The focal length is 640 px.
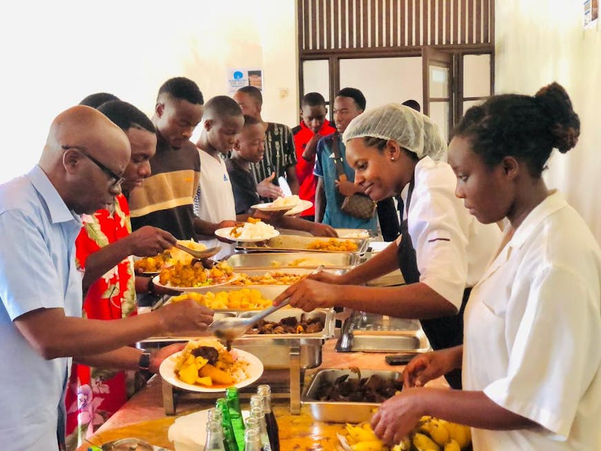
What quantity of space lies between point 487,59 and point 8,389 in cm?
653

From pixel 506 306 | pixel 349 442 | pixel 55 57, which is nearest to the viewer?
pixel 506 306

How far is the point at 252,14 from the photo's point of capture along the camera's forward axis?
6500 mm

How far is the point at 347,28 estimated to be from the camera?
22.1 feet

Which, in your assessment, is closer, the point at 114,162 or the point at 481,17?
the point at 114,162

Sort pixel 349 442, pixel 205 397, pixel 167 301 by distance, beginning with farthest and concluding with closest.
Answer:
pixel 167 301 > pixel 205 397 > pixel 349 442

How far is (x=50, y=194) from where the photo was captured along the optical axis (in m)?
1.36

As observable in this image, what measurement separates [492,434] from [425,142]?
3.22ft

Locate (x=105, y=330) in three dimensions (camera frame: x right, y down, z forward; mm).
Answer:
(-422, 228, 1373)

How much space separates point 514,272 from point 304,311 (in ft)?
2.75

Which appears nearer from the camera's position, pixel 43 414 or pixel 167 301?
pixel 43 414

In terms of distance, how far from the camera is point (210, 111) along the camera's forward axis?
3336 millimetres

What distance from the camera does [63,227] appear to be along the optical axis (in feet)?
4.66

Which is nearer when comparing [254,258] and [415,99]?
[254,258]

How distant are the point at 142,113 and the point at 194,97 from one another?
787 millimetres

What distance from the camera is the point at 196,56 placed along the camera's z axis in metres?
5.70

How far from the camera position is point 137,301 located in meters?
2.48

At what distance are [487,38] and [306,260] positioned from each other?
15.2 feet

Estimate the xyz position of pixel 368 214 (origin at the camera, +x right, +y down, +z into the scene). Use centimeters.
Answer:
(45, -7, 423)

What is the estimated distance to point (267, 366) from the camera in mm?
1709

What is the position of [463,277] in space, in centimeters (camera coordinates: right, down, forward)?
(43, 14, 168)

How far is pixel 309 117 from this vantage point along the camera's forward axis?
5269 mm

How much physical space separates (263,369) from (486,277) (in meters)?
0.67
